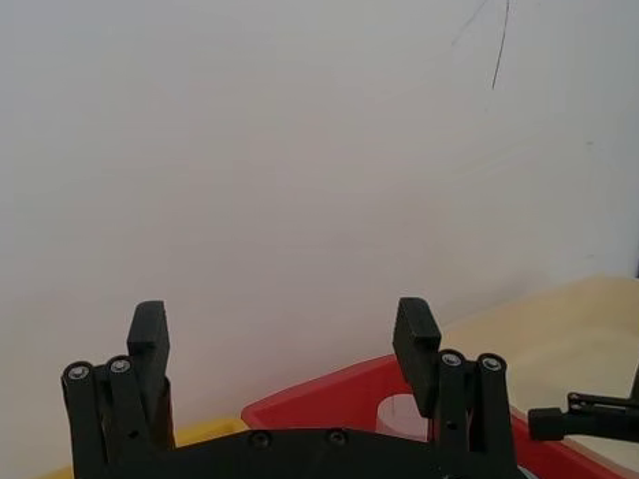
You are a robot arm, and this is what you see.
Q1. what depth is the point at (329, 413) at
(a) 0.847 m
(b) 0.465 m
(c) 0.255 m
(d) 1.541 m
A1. b

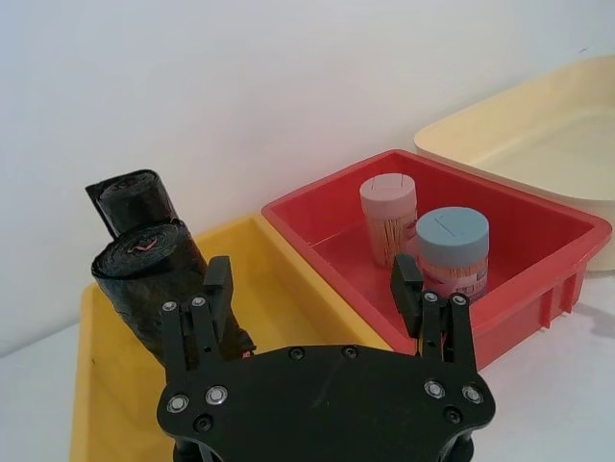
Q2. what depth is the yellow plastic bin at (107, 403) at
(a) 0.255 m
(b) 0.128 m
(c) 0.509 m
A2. a

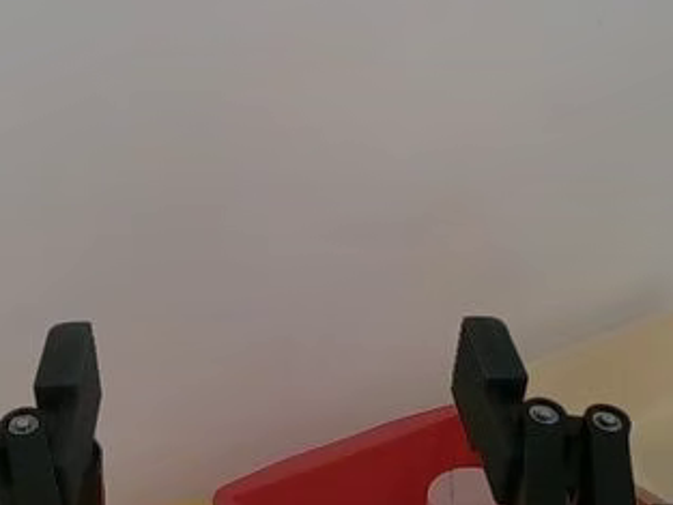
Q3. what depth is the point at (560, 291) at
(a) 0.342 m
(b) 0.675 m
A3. b

